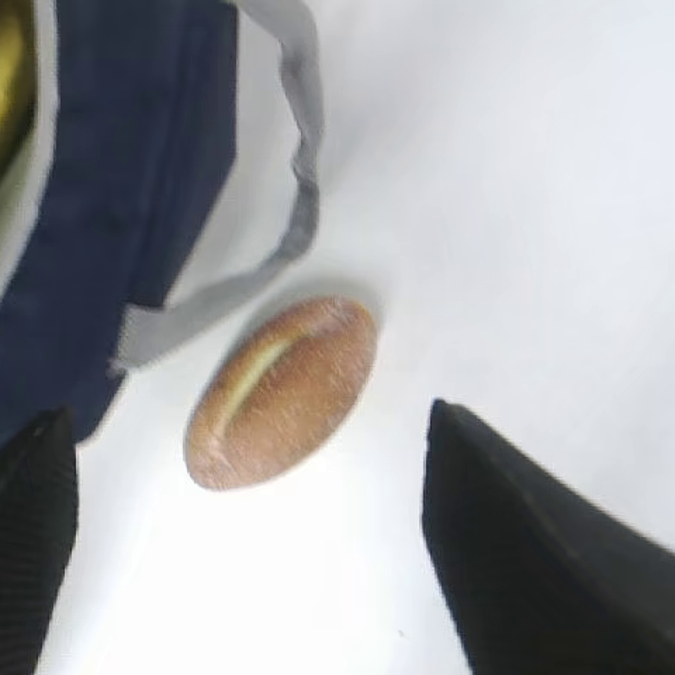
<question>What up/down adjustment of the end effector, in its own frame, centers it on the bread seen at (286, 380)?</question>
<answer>Down: 0.081 m.</answer>
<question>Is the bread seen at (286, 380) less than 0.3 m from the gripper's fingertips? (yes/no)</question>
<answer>Yes.</answer>
